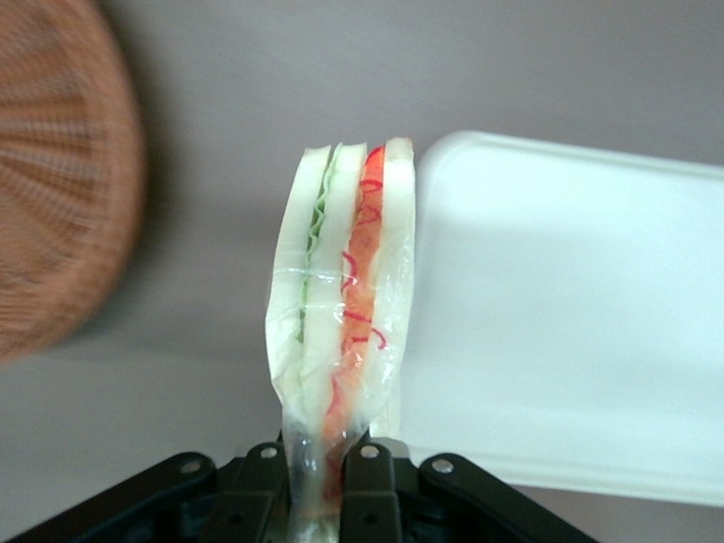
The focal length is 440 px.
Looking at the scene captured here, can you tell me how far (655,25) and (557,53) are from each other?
0.059 metres

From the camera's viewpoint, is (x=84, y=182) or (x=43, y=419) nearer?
(x=84, y=182)

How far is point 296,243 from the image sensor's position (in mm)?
156

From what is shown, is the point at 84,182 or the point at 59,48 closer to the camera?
the point at 59,48

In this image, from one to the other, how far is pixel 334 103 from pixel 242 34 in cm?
6.8

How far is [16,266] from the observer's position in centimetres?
29.8

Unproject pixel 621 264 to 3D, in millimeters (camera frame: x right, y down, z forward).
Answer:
(182, -9, 310)

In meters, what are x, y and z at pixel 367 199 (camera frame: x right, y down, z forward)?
(0.001, -0.029, 0.163)

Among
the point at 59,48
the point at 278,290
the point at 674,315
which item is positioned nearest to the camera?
the point at 278,290

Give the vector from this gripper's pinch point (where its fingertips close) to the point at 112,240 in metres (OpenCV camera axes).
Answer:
(-0.130, -0.073, 0.082)

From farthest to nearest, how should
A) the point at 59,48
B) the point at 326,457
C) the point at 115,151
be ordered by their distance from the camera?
the point at 59,48
the point at 115,151
the point at 326,457

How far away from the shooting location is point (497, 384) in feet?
1.117

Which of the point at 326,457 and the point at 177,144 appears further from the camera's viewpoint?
the point at 177,144

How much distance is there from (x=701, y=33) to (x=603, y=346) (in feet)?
0.694

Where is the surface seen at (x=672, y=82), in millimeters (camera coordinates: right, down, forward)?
(193, -123, 274)

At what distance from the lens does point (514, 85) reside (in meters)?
0.275

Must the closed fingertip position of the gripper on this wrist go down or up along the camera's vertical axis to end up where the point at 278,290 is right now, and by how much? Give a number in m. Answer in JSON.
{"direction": "up", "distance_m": 0.048}

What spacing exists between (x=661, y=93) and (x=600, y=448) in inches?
10.64

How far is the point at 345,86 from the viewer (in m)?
0.276

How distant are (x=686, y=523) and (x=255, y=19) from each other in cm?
52.1

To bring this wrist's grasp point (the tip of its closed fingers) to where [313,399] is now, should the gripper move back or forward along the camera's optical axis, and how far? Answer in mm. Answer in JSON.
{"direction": "back", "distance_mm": 29}

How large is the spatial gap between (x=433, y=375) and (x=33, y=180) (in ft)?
1.002

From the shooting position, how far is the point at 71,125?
0.269m

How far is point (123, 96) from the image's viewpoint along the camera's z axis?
224mm

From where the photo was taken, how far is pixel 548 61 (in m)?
0.271

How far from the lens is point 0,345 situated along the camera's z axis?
0.897 feet

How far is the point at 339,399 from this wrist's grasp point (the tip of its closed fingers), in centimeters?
3.4
